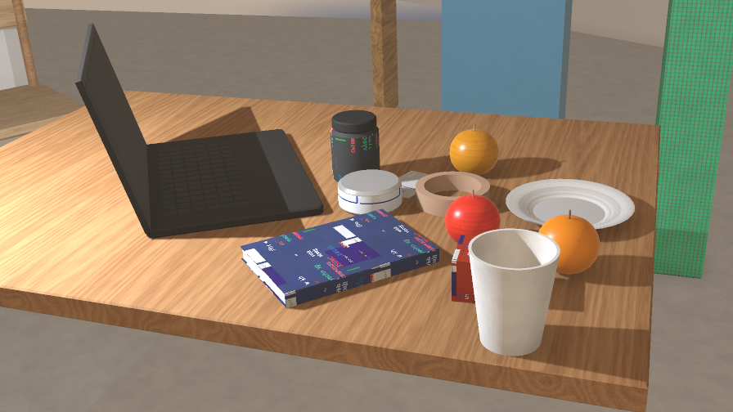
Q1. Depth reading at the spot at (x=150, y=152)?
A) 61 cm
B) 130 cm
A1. B

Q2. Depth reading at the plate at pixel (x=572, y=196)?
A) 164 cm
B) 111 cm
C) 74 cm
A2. B

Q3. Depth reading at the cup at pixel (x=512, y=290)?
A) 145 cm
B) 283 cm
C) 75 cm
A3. C

